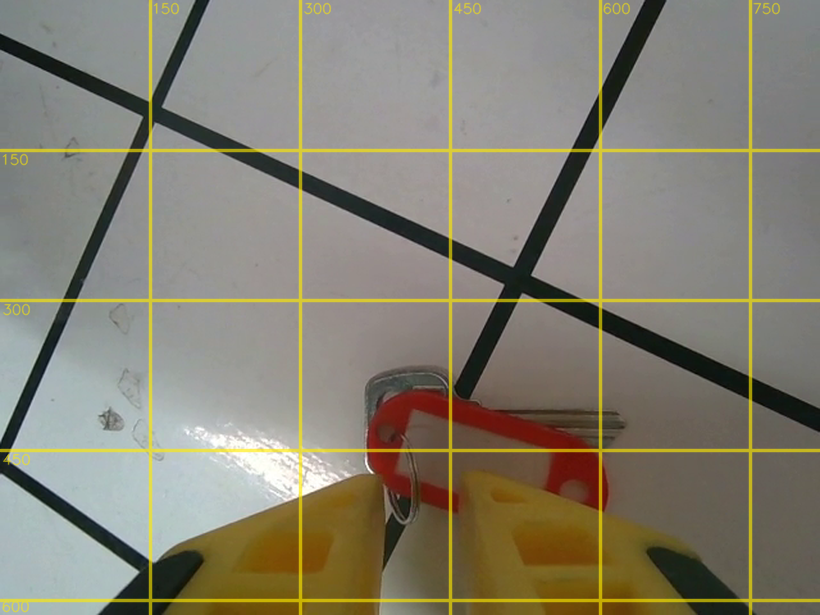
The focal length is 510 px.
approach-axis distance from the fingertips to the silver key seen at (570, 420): 1.4 cm
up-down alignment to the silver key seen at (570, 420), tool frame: Up: 0.7 cm
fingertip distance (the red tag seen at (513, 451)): 2.2 cm
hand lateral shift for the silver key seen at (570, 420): Right: 3.0 cm
